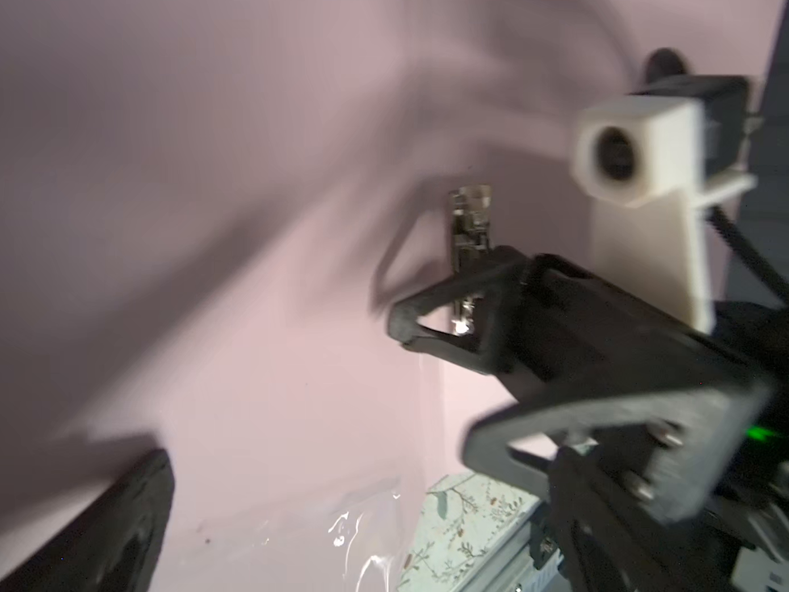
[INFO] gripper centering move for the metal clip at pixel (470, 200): right 0.073 m, up 0.006 m
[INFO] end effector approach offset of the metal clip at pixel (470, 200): 0.169 m
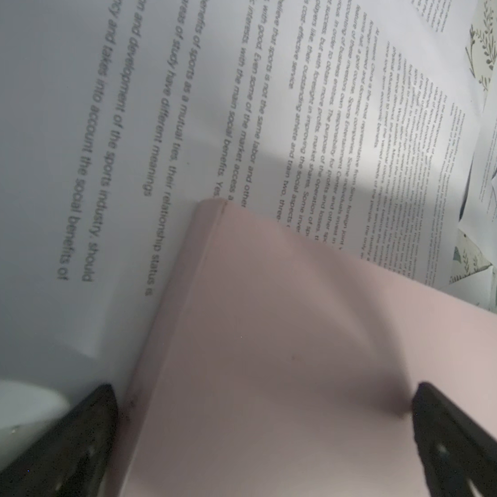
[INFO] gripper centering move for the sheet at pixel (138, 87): left 0.038 m, up 0.082 m
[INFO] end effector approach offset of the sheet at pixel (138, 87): 0.042 m
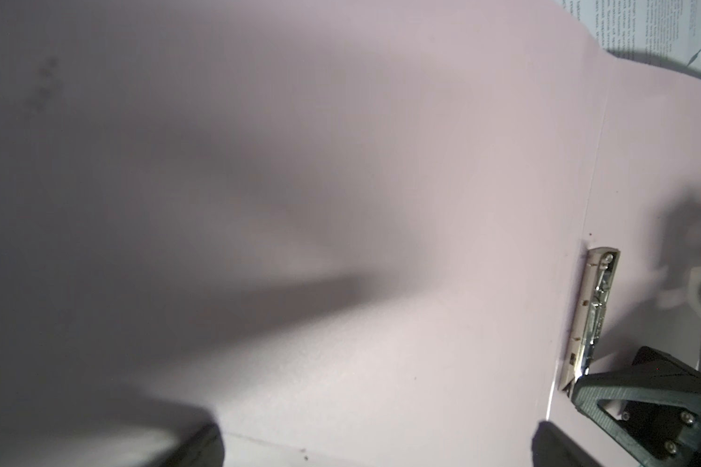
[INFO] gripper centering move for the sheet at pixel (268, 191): left 0.030 m, up 0.063 m
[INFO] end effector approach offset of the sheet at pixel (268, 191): 0.030 m
